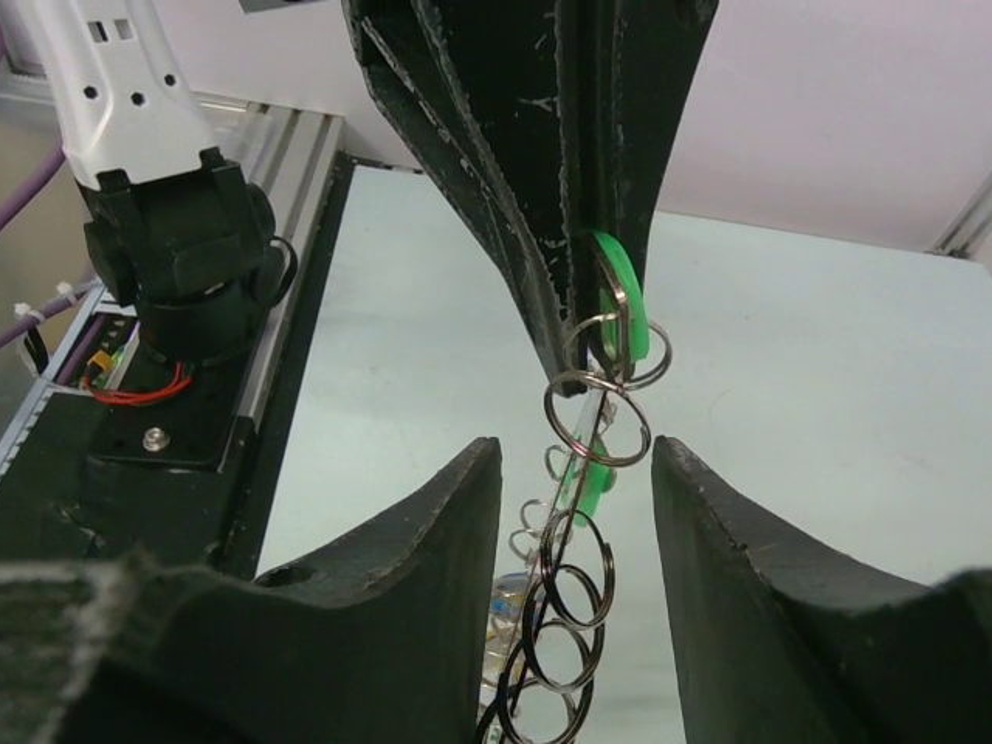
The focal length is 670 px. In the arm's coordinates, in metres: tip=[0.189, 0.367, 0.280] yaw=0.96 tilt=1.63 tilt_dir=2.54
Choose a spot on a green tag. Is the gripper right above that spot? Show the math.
Green tag: at (616, 261)
Spot straight below the gripper: (576, 451)
Error right in the image ≈ -0.007 m (as if seen from straight overhead; perspective puts the point's pixel right of the landing spot)
Error up in the image ≈ -0.005 m (as if seen from straight overhead; perspective puts the point's pixel above the landing spot)
Image right, in the arm's axes = (cos(yaw), sin(yaw)) = (cos(0.96), sin(0.96)) = (0.574, 0.819)
Image up, in the arm's axes = (-sin(yaw), cos(yaw)) = (-0.819, 0.574)
Move = error right * image right + error up * image up = -0.007 * (0.574, 0.819) + (-0.005) * (-0.819, 0.574) = (0.000, -0.009) m
Goal = tip + move = (0.189, 0.367) + (0.000, -0.009) = (0.189, 0.358) m
Distance to move = sqrt(0.000^2 + (-0.009)^2) = 0.009 m
Lined up (within 0.02 m)? 0.009 < 0.02, so yes
